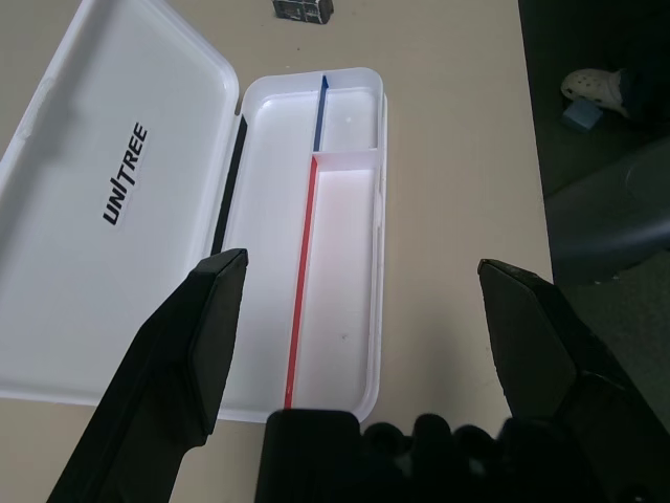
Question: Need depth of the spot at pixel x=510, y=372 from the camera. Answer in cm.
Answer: 9.9 cm

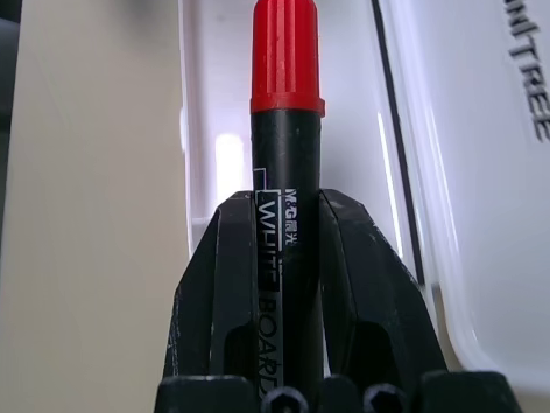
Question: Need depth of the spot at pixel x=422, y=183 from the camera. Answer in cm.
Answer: 17.4 cm

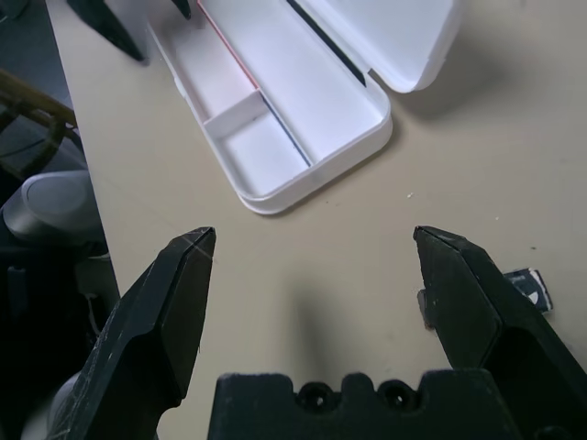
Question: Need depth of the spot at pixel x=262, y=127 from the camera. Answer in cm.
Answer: 18.8 cm

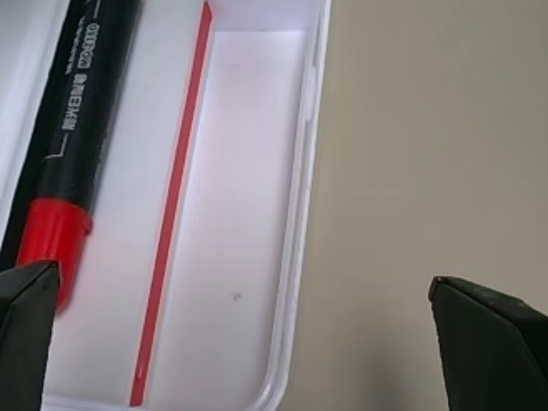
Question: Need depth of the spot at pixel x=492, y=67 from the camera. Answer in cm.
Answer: 21.0 cm

